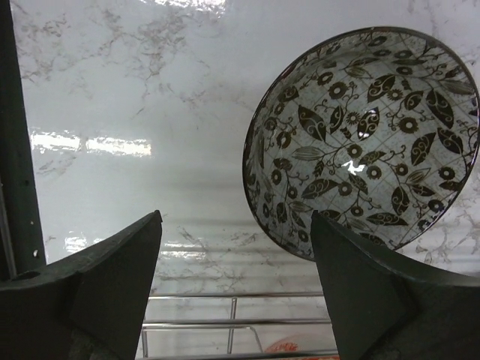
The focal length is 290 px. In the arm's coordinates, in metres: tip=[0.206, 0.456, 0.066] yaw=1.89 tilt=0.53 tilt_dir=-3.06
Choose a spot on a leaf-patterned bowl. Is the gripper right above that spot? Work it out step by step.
Leaf-patterned bowl: at (362, 136)
Where the gripper would land: (224, 184)
Gap right in the image ~ 0.085 m
Gap up in the image ~ 0.034 m
Image right, in the arm's axes = (cos(yaw), sin(yaw)) = (cos(1.89), sin(1.89)) = (-0.314, 0.949)
Image up, in the arm's axes = (-sin(yaw), cos(yaw)) = (-0.949, -0.314)
Move = gap right * image right + gap up * image up = 0.085 * (-0.314, 0.949) + 0.034 * (-0.949, -0.314) = (-0.059, 0.070) m
Goal = tip + move = (0.206, 0.456) + (-0.059, 0.070) = (0.147, 0.526) m
Length of the move = sqrt((-0.059)**2 + 0.070**2) = 0.092 m
Lined up (within 0.02 m)? 0.092 >= 0.02, so no
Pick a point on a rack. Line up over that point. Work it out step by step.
Rack: at (151, 325)
Where the gripper would land: (224, 184)
Gap right in the image ~ -0.061 m
Gap up in the image ~ -0.122 m
Image right, in the arm's axes = (cos(yaw), sin(yaw)) = (cos(1.89), sin(1.89)) = (-0.314, 0.949)
Image up, in the arm's axes = (-sin(yaw), cos(yaw)) = (-0.949, -0.314)
Move = gap right * image right + gap up * image up = -0.061 * (-0.314, 0.949) + (-0.122) * (-0.949, -0.314) = (0.135, -0.020) m
Goal = tip + move = (0.206, 0.456) + (0.135, -0.020) = (0.341, 0.436) m
Length of the move = sqrt(0.135**2 + (-0.020)**2) = 0.136 m
Lined up before the move (within 0.02 m)? 0.136 >= 0.02, so no
